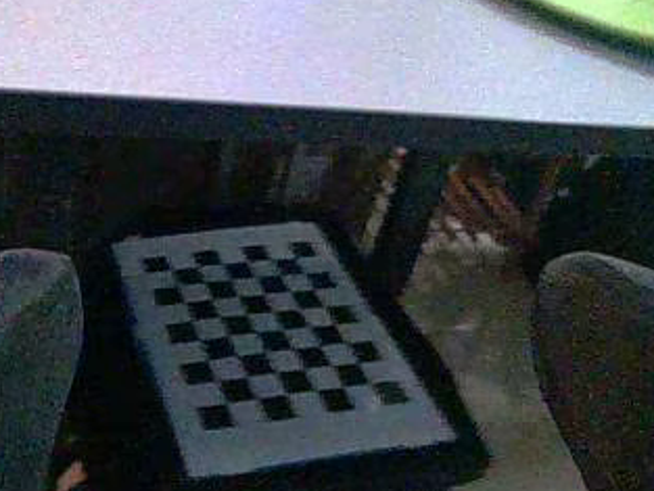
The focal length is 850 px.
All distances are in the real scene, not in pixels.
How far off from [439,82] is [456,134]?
0.033 metres

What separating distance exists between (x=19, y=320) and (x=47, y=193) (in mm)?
293

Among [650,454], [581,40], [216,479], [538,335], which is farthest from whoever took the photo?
[216,479]

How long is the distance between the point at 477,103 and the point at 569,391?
27.6 centimetres

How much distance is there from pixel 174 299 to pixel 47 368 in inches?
34.80

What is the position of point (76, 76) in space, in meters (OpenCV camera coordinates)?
(-0.090, -0.061, 0.293)

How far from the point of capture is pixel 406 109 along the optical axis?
338 mm

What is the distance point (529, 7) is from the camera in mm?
504

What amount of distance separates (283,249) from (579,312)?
977mm

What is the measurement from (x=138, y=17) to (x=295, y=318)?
0.642 meters

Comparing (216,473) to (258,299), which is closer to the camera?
(216,473)

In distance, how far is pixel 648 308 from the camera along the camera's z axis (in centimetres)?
8.6

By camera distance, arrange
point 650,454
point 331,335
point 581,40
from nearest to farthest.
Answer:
point 650,454
point 581,40
point 331,335

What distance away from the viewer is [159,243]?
40.71 inches

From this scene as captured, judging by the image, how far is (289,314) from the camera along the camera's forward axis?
3.199ft

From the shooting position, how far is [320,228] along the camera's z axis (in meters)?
1.119

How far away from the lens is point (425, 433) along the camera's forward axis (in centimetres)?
87.1

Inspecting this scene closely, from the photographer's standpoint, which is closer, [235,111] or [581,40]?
[235,111]

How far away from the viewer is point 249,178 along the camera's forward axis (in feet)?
4.169

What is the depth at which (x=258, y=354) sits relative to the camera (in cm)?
91.6

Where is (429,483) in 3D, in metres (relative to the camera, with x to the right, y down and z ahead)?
(0.099, 0.234, 0.860)

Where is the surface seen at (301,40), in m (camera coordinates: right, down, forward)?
(-0.012, -0.093, 0.375)

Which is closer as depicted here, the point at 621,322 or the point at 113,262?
the point at 621,322
